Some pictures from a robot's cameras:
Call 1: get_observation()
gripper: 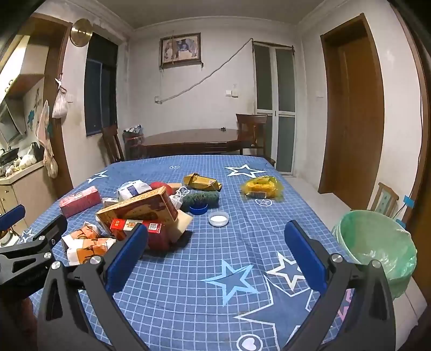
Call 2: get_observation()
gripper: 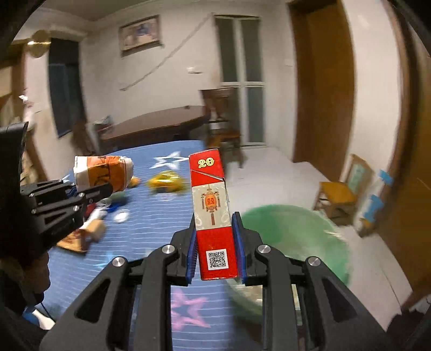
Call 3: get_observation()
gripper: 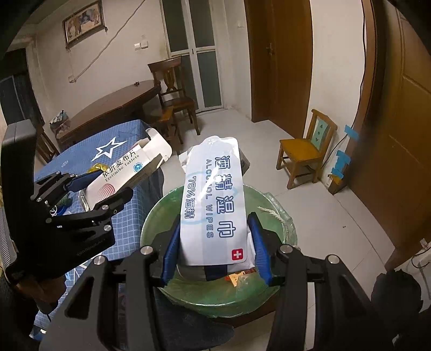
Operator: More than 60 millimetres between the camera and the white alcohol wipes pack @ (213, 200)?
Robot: yes
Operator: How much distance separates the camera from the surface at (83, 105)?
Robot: approximately 1521 millimetres
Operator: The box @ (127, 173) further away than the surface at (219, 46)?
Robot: no
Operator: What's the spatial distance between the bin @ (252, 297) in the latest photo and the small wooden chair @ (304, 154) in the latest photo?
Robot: approximately 1053 millimetres
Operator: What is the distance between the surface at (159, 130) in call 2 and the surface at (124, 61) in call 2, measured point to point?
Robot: approximately 1629 millimetres
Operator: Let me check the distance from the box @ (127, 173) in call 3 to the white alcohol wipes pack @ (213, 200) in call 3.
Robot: approximately 122 millimetres
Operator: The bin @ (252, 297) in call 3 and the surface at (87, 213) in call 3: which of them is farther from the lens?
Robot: the bin @ (252, 297) in call 3
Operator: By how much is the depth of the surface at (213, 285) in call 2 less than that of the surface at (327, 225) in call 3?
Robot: 674 millimetres
